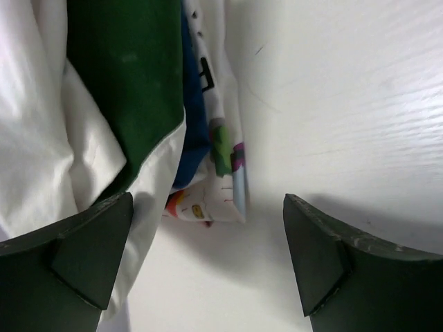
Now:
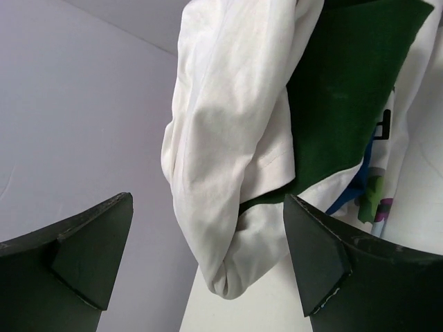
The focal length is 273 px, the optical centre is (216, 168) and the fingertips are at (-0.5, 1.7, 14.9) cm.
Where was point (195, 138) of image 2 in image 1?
out of view
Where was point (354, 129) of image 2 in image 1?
[158, 88]
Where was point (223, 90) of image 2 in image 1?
out of view
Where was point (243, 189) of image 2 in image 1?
[79, 196]
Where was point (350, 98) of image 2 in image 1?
[140, 57]
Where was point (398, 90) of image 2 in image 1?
[209, 34]
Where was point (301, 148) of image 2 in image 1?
[121, 127]
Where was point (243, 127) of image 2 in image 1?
[35, 129]
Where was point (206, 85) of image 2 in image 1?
out of view
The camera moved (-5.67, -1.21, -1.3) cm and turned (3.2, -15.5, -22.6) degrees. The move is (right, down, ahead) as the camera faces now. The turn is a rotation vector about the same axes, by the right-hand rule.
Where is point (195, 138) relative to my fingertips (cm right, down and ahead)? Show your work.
Same point in image 1: out of view, so can't triangulate
Depth by eye ≈ 17.8 cm
Right of the camera = (x - centre x) · depth / focal length = (195 - 216) · 17.8 / 273 = -1.4 cm
Down from the camera = (y - centre y) · depth / focal length = (138 - 168) · 17.8 / 273 = -2.0 cm
From the fingertips = (right, down, depth) - fingertips = (-1.4, -2.0, 17.8) - (-0.5, 1.7, 14.9) = (-0.9, -3.7, 2.9) cm
Between the fingers? no
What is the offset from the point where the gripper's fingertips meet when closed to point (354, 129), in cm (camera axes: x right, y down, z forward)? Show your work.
Same point in image 1: (158, 88)
Lens distortion: small
Corrected for the turn = (158, 88) rotated by (-3.2, 15.5, 22.6) degrees = (263, 103)
Parallax in x = 263 - 354 = -91 px
Pixels from centre = 263 - 216 = 47 px
Depth = (focal length · move right - pixels from centre · move ahead) / parallax = (273 · (-5.67) - 47 · (-1.3)) / (-91) = (-1547.91 - (-61.1)) / (-91) = -1486.81 / (-91) = 16.3 cm
Right of the camera = (x - centre x) · depth / focal length = (354 - 216) · 16.3 / 273 = 8.2 cm
Down from the camera = (y - centre y) · depth / focal length = (129 - 168) · 16.3 / 273 = -2.3 cm
From the fingertips = (right, down, depth) - fingertips = (8.2, -2.3, 16.3) - (-0.5, 1.7, 14.9) = (8.7, -4.0, 1.4) cm
Between the fingers? no
